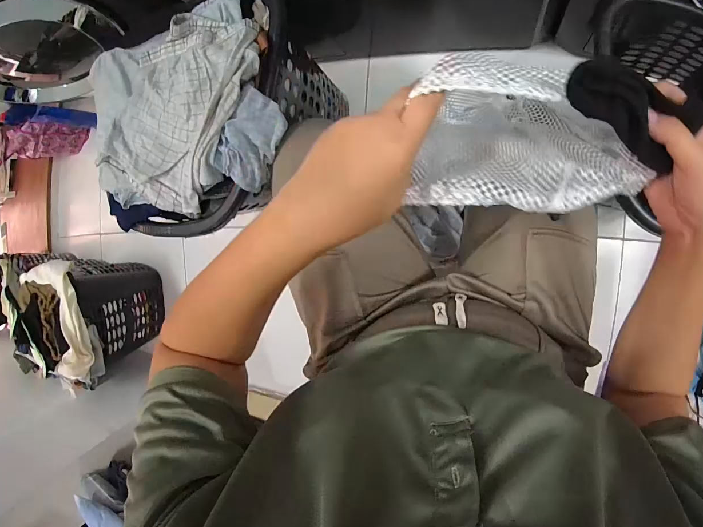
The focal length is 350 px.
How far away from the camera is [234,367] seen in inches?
11.08

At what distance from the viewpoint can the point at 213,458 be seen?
187 millimetres

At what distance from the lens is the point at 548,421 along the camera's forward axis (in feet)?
0.61

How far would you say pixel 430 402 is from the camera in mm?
238

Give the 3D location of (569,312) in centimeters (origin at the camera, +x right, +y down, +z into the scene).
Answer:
(24.9, 5.7, 34.7)

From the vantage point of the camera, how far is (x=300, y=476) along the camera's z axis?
0.18 meters

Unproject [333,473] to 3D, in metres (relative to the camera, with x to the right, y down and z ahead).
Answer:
(-0.017, 0.125, 0.186)

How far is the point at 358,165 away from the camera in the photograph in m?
0.20

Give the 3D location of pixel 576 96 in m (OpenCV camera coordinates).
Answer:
(0.127, -0.104, 0.161)

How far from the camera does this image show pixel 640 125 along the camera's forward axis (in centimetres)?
14.2

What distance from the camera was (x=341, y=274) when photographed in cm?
39.8

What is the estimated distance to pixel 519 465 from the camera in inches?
6.50
